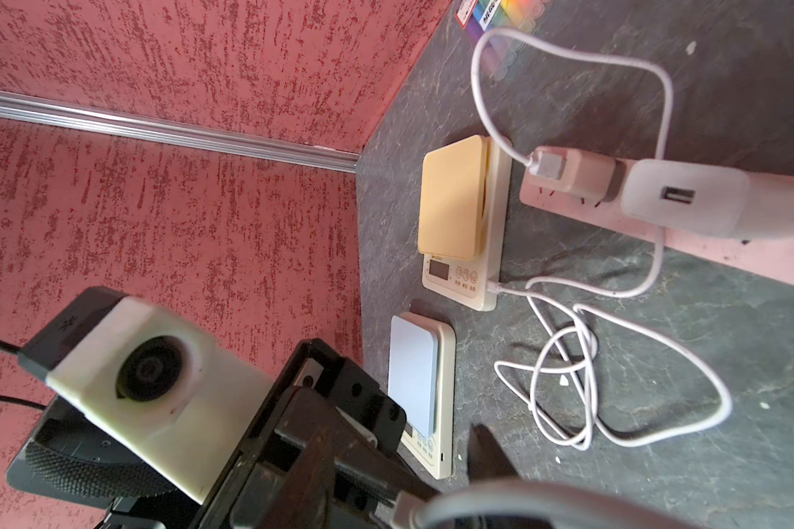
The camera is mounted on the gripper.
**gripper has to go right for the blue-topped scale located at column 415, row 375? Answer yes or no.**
Yes

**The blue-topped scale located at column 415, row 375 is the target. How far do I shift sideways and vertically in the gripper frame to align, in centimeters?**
Move 2.5cm right and 25.9cm down.

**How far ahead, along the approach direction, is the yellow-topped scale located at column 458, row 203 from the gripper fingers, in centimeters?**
The yellow-topped scale located at column 458, row 203 is 31.1cm ahead.

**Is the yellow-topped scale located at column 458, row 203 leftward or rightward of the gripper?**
The answer is right.

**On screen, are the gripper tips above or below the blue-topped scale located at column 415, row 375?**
In the image, the gripper tips are below the blue-topped scale located at column 415, row 375.

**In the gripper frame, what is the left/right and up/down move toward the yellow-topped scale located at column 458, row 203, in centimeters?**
Go 6.9cm right and 4.4cm down.

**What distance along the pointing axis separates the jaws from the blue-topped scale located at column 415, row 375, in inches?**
Something like 11.2in.

